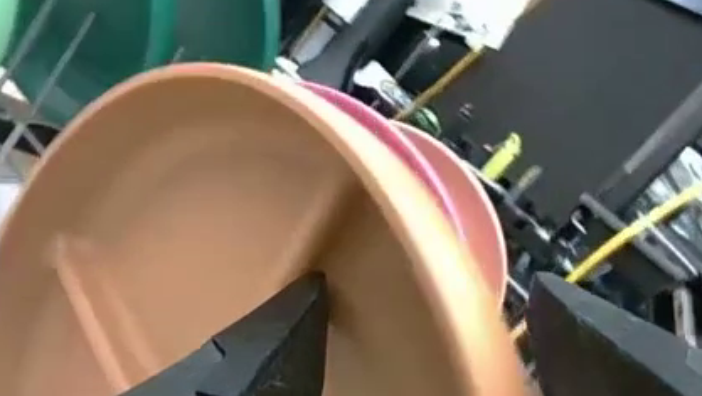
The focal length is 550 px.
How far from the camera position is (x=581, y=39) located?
3533mm

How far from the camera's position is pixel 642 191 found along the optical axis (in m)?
0.991

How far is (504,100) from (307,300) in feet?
12.627

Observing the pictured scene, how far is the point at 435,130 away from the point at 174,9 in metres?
2.388

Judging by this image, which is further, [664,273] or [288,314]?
[664,273]

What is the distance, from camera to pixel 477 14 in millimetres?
4179

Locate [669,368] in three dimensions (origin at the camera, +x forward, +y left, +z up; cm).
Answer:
(6.3, -3.8, -2.0)

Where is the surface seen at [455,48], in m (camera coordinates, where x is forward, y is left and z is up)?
(4.244, -0.819, 1.174)

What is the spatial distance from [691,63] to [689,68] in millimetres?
32

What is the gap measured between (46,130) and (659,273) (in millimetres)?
902

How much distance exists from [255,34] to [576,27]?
3.673 meters

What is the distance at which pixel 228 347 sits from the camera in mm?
71

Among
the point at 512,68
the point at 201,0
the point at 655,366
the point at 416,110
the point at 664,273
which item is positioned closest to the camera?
the point at 655,366

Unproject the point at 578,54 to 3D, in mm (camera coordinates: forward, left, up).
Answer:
(3526, -1495, 941)

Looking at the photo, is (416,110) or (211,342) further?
(416,110)

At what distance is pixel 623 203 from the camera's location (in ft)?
3.276

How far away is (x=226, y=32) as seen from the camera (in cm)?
43.8

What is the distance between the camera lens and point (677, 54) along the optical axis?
319.5 centimetres

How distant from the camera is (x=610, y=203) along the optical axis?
101.4cm

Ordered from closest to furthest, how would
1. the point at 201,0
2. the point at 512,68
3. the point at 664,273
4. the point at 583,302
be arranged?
the point at 583,302, the point at 201,0, the point at 664,273, the point at 512,68

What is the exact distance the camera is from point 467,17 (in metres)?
4.219

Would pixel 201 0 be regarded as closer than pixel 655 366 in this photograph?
No

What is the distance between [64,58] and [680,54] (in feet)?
11.957
